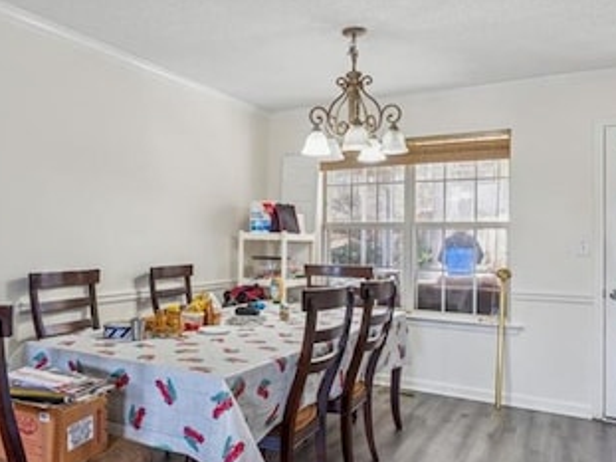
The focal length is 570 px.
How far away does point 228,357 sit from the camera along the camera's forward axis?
2077 millimetres

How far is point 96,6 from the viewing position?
2806 millimetres

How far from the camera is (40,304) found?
278cm

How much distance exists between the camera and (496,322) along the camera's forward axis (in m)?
4.43

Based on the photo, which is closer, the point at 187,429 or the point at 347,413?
the point at 187,429

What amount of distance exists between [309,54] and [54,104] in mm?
1566

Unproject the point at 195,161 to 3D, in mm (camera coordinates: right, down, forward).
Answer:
(-870, -518, 4252)

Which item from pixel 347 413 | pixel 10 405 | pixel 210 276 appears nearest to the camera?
pixel 10 405

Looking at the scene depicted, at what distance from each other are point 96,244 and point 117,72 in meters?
1.10

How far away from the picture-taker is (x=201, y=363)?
76.7 inches

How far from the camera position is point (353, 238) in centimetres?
504

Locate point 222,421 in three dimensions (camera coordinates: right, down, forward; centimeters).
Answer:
(-27, 59, 174)

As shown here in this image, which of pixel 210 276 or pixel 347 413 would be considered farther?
pixel 210 276

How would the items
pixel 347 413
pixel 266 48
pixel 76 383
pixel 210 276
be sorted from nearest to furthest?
pixel 76 383 < pixel 347 413 < pixel 266 48 < pixel 210 276

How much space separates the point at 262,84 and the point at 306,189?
1.12m

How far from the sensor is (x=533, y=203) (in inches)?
170

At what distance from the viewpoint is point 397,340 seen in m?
3.67

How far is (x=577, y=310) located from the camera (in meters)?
4.19

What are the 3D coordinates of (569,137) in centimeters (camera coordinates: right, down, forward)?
(175, -63, 424)

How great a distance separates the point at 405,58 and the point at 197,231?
73.8 inches

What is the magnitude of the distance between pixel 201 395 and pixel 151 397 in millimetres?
214

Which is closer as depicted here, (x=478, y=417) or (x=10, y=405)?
(x=10, y=405)

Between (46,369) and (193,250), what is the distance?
7.35 feet
